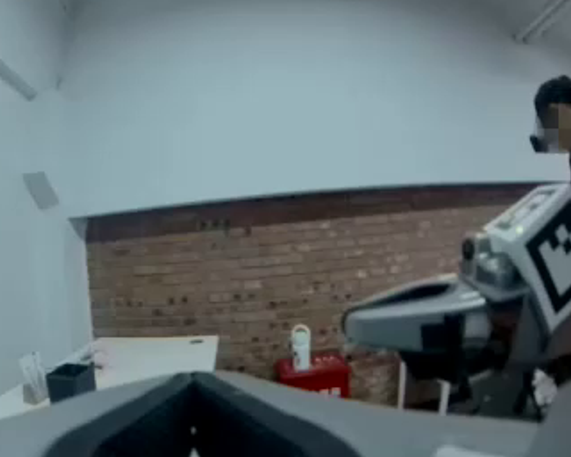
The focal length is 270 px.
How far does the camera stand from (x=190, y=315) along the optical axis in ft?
4.441

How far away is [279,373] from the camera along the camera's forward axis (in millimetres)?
1321

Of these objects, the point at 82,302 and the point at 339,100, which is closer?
the point at 82,302

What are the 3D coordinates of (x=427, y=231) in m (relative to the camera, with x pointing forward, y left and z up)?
(1.708, -0.874, -0.011)

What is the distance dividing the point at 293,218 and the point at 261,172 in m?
0.332

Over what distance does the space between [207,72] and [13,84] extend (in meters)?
1.076

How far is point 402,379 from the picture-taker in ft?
4.927

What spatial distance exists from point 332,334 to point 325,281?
30.4 centimetres

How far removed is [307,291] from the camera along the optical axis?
1.517m

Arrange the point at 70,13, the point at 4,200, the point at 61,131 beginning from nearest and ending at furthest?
the point at 4,200
the point at 61,131
the point at 70,13

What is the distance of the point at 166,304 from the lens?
1.330 meters

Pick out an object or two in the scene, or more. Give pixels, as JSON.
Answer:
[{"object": "pen holder", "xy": [72, 375]}]

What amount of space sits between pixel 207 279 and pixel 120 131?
0.962m

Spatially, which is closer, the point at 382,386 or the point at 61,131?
the point at 61,131

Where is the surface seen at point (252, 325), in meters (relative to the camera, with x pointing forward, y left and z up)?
(1.426, 0.159, -0.530)

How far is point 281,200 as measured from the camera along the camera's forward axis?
60.70 inches

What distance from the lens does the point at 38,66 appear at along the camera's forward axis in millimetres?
944

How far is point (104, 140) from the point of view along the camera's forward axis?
3.915ft
